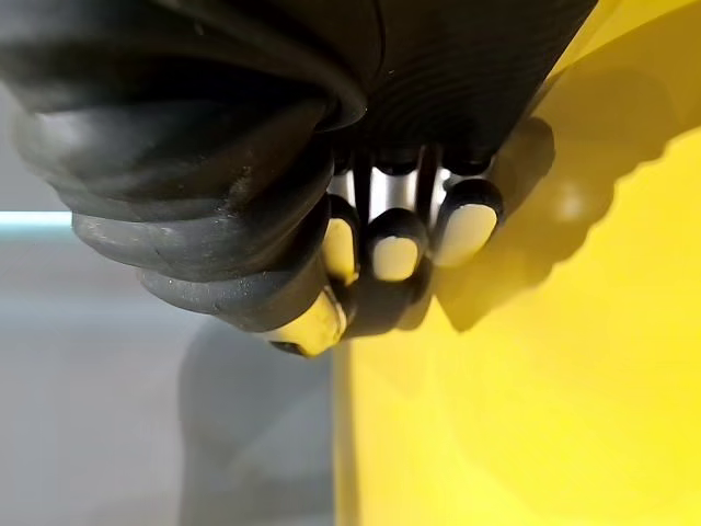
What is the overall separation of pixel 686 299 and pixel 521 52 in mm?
80

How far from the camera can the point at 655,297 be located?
0.317 ft

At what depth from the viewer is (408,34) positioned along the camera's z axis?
0.061 m

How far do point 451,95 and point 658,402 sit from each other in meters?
0.094

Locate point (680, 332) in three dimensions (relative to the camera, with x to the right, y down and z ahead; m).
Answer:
(0.091, 0.015, 0.088)

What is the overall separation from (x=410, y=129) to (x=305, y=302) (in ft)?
0.177

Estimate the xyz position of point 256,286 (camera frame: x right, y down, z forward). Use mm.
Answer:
(-18, 2, 70)

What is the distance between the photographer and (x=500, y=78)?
0.073 m

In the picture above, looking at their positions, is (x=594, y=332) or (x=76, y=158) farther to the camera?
(x=594, y=332)

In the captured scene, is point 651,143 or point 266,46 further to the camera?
point 651,143

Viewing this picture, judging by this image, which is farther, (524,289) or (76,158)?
(524,289)

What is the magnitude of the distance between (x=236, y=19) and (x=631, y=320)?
12.9 cm

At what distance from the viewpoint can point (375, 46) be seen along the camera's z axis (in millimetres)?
60

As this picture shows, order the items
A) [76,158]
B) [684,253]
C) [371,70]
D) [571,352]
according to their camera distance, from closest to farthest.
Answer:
[76,158]
[371,70]
[684,253]
[571,352]

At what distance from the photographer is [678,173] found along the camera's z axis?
99mm

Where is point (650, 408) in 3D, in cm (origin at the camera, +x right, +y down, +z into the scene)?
(8.7, 3.8, 9.3)

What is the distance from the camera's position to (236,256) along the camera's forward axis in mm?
63

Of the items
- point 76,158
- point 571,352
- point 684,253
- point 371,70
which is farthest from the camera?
point 571,352

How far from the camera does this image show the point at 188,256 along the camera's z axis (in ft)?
0.203

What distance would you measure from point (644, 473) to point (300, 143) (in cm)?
12.7

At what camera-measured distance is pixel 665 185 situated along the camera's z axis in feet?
0.331

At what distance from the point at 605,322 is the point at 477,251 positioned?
4.7cm

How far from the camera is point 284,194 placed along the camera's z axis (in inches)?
2.47
